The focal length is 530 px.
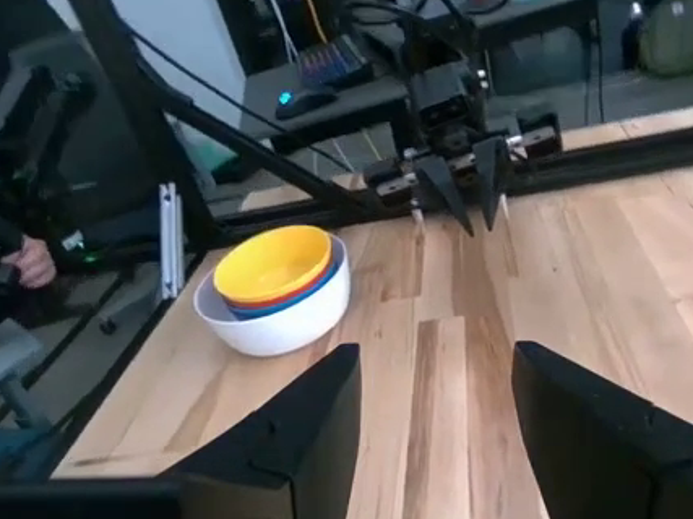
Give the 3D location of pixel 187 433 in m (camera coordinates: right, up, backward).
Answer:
(-0.136, -0.152, -0.469)

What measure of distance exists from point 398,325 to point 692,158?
41.7cm

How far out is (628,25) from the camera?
3306 millimetres

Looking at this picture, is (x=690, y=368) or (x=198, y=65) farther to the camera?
(x=198, y=65)

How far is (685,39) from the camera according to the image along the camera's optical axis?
10.296ft

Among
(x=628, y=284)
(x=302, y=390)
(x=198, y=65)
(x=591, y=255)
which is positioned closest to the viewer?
(x=302, y=390)

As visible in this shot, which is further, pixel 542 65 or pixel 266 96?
pixel 542 65

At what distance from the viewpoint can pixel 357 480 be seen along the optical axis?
374 millimetres

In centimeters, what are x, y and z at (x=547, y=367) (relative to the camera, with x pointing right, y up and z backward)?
(3.5, -1.9, -8.8)

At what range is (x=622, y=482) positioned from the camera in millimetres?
63

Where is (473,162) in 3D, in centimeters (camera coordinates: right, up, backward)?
(11.9, 9.0, -48.7)

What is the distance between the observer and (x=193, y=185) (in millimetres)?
741

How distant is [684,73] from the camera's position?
10.601 ft

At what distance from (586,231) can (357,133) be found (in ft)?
1.86

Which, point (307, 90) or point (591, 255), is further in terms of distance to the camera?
point (307, 90)

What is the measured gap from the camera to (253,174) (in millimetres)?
821

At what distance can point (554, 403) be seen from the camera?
8.1 cm

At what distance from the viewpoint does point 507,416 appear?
380 mm

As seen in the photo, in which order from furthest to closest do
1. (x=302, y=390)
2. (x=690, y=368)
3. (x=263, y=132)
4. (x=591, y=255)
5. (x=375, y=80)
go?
(x=375, y=80)
(x=263, y=132)
(x=591, y=255)
(x=690, y=368)
(x=302, y=390)

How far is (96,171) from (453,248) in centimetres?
190.9

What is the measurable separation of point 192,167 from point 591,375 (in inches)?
28.06

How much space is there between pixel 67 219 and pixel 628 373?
2.617 feet

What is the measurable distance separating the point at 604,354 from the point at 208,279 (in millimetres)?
393
